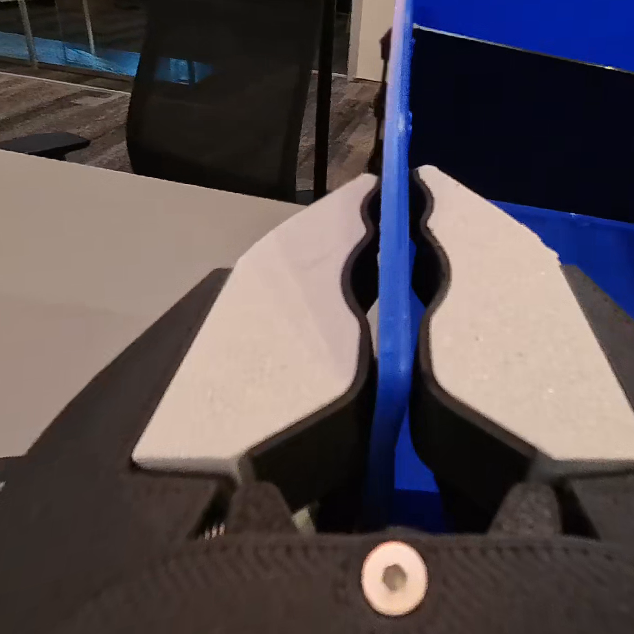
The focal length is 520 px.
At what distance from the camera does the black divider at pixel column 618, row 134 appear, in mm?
180
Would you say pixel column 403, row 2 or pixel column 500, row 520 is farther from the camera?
pixel column 403, row 2
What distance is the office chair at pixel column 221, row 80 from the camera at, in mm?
1065
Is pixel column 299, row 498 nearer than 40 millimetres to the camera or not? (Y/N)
N.
